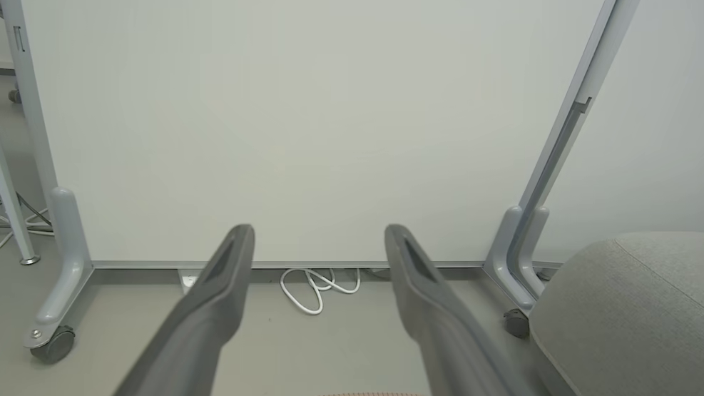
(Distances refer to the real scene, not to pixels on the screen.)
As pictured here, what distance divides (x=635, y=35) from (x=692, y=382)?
0.627 metres

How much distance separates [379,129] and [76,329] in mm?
689

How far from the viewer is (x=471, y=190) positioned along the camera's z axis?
31.11 inches

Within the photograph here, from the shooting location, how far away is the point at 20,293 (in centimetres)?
65.0

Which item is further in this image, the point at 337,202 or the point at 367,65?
the point at 337,202

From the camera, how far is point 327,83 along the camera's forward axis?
612 millimetres

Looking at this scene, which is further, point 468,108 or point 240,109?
point 468,108

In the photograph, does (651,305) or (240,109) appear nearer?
(651,305)

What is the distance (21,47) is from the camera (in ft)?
1.578

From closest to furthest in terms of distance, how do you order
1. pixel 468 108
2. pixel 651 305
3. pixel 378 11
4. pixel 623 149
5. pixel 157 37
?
pixel 651 305, pixel 157 37, pixel 378 11, pixel 468 108, pixel 623 149

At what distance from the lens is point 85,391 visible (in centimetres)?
51.0

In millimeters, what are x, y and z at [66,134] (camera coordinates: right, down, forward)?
(-481, -108, 551)

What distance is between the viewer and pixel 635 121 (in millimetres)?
793

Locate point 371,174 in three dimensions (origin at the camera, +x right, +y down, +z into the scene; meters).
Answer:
(0.040, -0.048, 0.715)

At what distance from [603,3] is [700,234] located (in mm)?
439

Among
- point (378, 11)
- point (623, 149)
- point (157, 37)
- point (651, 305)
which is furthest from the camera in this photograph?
point (623, 149)

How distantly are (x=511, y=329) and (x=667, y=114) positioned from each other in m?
0.597

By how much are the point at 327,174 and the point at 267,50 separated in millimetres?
247

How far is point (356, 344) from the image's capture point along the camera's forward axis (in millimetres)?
698

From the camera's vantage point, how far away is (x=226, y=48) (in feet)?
1.804

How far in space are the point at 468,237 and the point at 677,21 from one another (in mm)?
594

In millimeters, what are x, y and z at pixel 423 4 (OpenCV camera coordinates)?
(117, -318, 587)

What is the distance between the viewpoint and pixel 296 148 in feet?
2.145
